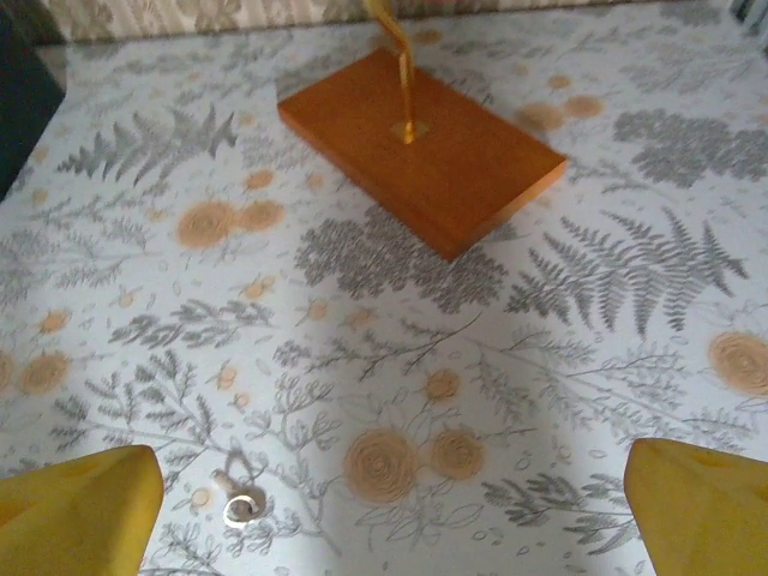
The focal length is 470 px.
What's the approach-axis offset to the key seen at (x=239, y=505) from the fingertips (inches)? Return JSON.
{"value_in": 4.0}
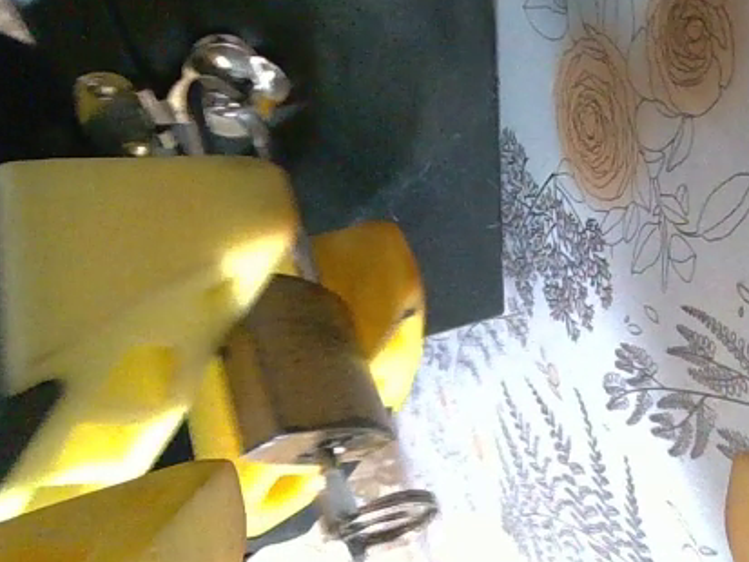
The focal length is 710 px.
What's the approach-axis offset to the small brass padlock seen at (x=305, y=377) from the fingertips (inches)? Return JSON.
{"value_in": 0.4}
